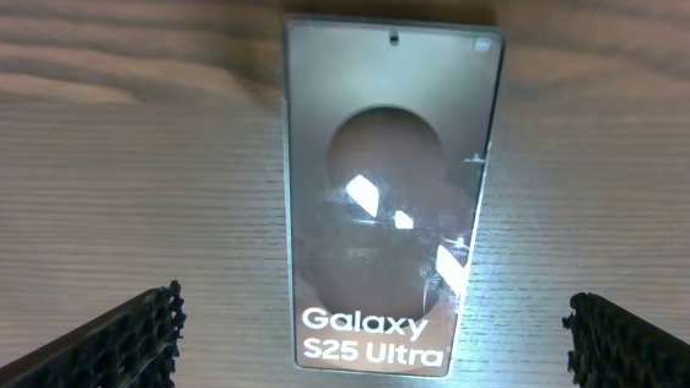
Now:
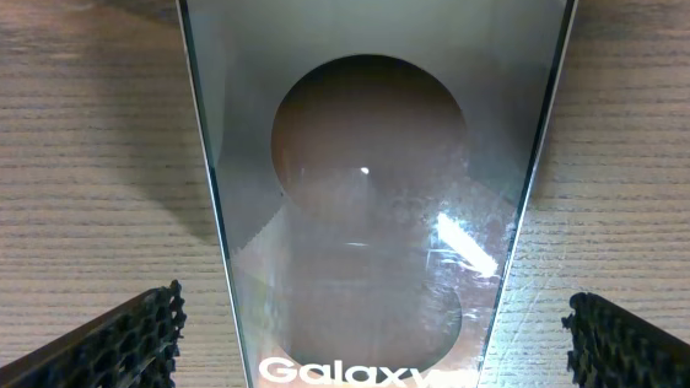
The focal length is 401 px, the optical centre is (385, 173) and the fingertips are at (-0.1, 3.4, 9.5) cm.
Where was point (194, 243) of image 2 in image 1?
[267, 223]
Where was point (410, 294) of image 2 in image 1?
[408, 260]
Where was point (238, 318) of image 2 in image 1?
[293, 277]
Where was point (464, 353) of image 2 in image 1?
[445, 307]
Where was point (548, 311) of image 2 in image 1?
[505, 281]
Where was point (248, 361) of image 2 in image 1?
[296, 310]
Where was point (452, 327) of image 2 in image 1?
[436, 285]
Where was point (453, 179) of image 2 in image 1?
[436, 181]
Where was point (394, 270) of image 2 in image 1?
[398, 242]
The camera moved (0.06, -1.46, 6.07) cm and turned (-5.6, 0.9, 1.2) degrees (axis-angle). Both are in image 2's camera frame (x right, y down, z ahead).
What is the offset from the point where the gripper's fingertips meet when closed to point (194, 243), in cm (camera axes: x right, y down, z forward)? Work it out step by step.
Match in image 1: (267, 223)
Lens distortion: small
Without the rotation = (267, 223) rotated by (5.6, -0.9, -1.2) degrees = (262, 186)
Disparity in x = 262 − 194 = 68 px
Pixels from centre = 262 − 385 = -123 px
Depth = (focal length × move right − pixels from centre × move ahead) ÷ disparity = (401 × 0.06 − (-123) × 6.07) ÷ 68 = (24.06 − (-746.61)) ÷ 68 = 770.67 ÷ 68 = 11.3 cm
Right of the camera = (x − centre x) × depth ÷ focal length = (194 − 385) × 11.3 ÷ 401 = -5.4 cm
Down from the camera = (y − centre y) × depth ÷ focal length = (243 − 173) × 11.3 ÷ 401 = 2.0 cm
From the fingertips = (right, down, depth) − fingertips = (-5.4, 2.0, 11.3) − (-0.1, 3.4, 9.5) = (-5.3, -1.4, 1.8) cm
Between the fingers? no
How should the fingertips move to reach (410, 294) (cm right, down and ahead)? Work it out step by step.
Match in image 1: (408, 260)
Lens distortion: small
Without the rotation = (408, 260) rotated by (5.6, -0.9, -1.2) degrees = (403, 219)
Disparity in y = 219 − 294 = -75 px
Pixels from centre = 219 − 173 = 46 px
Depth = (focal length × move down − pixels from centre × move ahead) ÷ disparity = (401 × (-1.46) − 46 × 6.07) ÷ (-75) = (-585.46 − 279.22) ÷ (-75) = -864.68 ÷ (-75) = 11.5 cm
Right of the camera = (x − centre x) × depth ÷ focal length = (410 − 385) × 11.5 ÷ 401 = 0.7 cm
Down from the camera = (y − centre y) × depth ÷ focal length = (294 − 173) × 11.5 ÷ 401 = 3.5 cm
From the fingertips = (right, down, depth) − fingertips = (0.7, 3.5, 11.5) − (-0.1, 3.4, 9.5) = (0.8, 0.1, 2.0) cm
Between the fingers? no
